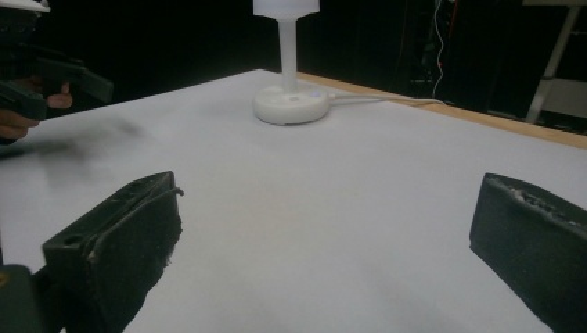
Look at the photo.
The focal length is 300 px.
How far does the point at (216, 140) lie from the point of view of this shot? Answer: about 15.5 in
Is the point at (183, 293) nearer to the camera than the point at (518, 174), or the other way round? Answer: the point at (183, 293)
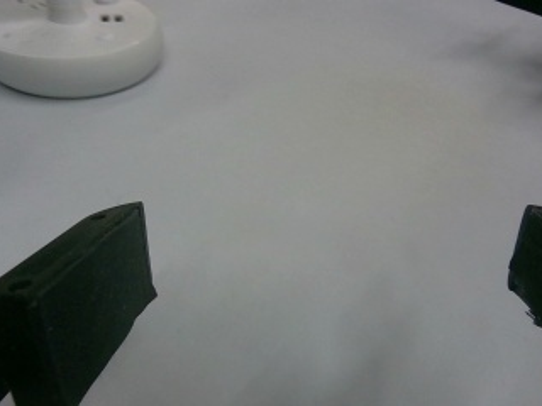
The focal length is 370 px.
How far does the point at (109, 117) lie from the point of view of this shot? Answer: about 9.4 in
Is the point at (77, 171) nearer to the camera than the point at (227, 389), or the other way round? Answer: the point at (227, 389)
